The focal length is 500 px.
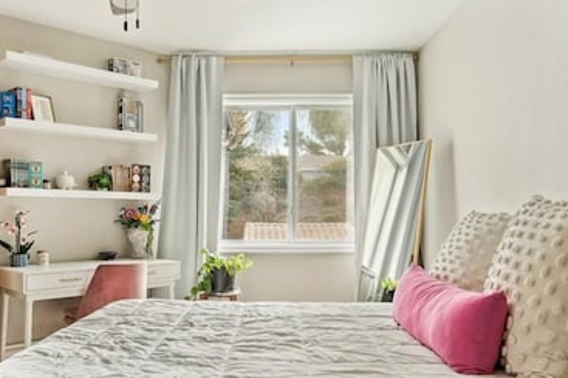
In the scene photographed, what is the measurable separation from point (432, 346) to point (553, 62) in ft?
4.74

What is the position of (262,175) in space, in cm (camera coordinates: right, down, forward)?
(-21, -12, 464)

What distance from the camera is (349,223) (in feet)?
15.2

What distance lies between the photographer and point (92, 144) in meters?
4.03

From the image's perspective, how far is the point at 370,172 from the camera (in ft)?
14.4

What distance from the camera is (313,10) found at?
3504mm

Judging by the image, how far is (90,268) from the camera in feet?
11.5

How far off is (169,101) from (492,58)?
260cm

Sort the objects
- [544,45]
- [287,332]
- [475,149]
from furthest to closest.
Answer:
[475,149] > [544,45] > [287,332]

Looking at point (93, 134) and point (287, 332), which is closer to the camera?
point (287, 332)

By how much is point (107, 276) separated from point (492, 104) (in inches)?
101

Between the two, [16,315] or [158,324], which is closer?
[158,324]

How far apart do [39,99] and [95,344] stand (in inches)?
100

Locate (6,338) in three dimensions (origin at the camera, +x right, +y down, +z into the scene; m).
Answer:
(-2.01, 1.08, 3.48)

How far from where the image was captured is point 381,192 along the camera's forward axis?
13.8ft

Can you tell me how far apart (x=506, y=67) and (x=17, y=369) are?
2.66 meters

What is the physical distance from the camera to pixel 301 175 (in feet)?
15.3

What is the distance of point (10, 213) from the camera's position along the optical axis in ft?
11.6

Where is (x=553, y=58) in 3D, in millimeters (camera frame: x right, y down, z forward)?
(1180, -573, 2312)

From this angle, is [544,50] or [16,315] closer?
[544,50]

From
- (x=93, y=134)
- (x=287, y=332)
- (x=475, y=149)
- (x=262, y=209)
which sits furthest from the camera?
(x=262, y=209)

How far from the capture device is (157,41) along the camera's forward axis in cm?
410

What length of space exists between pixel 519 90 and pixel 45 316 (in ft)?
11.6
